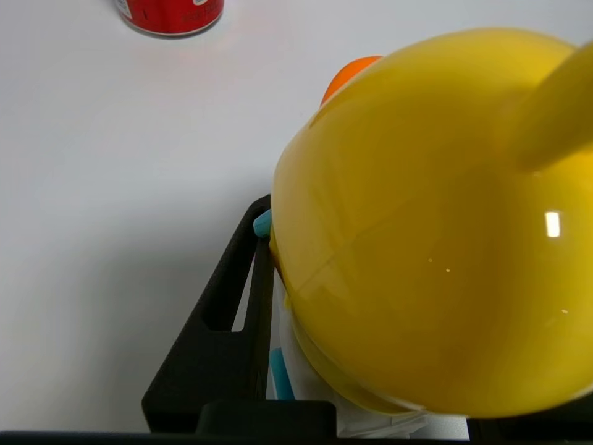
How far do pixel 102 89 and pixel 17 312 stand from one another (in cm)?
11.8

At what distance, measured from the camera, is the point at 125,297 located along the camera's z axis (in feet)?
0.506

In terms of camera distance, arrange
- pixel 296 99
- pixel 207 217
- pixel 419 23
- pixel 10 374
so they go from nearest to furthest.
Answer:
pixel 10 374, pixel 207 217, pixel 296 99, pixel 419 23

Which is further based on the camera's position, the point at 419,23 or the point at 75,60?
the point at 419,23

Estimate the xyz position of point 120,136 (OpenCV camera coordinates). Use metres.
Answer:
(-0.084, -0.041, 0.196)

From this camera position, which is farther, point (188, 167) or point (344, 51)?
point (344, 51)

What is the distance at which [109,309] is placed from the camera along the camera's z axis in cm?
15.1

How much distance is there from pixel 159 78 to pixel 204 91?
26 millimetres

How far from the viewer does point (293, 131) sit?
20.6cm

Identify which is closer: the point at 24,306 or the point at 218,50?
the point at 24,306

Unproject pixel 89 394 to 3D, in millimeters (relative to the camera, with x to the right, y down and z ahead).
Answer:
(-68, 57, 135)

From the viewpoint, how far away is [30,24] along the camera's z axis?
9.31 inches

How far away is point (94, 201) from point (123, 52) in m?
0.101

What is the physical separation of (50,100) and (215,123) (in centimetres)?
8.2

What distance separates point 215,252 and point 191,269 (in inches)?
0.45

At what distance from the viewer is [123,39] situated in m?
0.235

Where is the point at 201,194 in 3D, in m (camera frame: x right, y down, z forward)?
(-0.042, -0.012, 0.182)

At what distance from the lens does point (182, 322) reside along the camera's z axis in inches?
5.91

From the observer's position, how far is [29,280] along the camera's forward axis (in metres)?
0.156

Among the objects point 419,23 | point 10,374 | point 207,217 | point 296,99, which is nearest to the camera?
point 10,374

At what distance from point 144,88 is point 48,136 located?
5.2cm

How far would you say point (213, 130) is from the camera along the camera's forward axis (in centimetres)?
20.3

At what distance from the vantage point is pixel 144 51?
0.756ft
